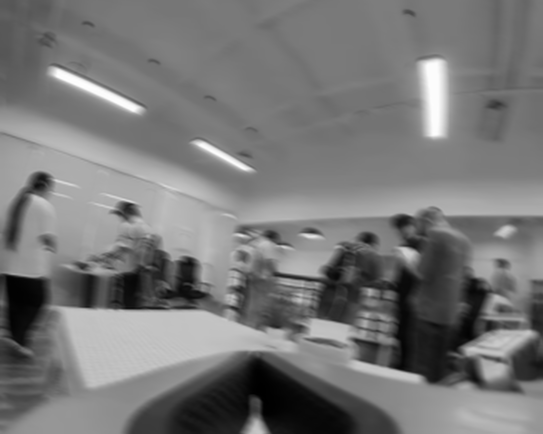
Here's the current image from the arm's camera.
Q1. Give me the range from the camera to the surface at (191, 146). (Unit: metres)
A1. 4.48

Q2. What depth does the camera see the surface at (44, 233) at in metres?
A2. 1.32

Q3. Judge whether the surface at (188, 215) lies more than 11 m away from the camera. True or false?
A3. false

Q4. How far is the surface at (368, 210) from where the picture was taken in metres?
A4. 3.74

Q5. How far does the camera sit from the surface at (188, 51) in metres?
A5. 2.58

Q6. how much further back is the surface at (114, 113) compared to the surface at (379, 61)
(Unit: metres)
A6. 0.64

